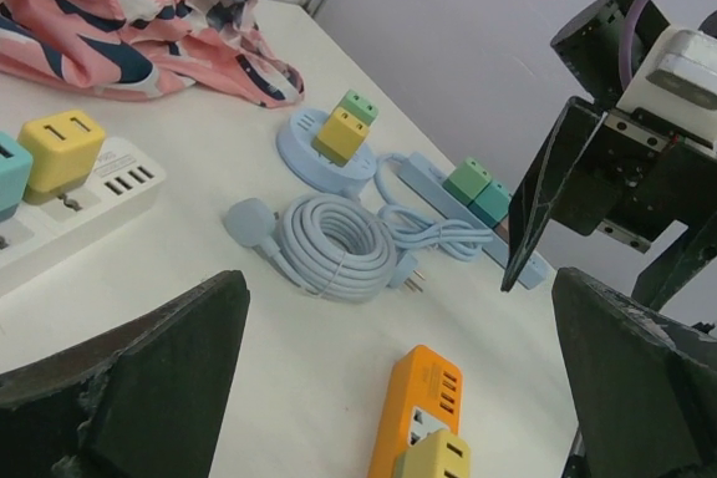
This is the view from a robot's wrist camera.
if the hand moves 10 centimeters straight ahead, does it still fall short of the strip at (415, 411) nope
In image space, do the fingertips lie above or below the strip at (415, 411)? above
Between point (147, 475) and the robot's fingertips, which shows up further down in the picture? point (147, 475)
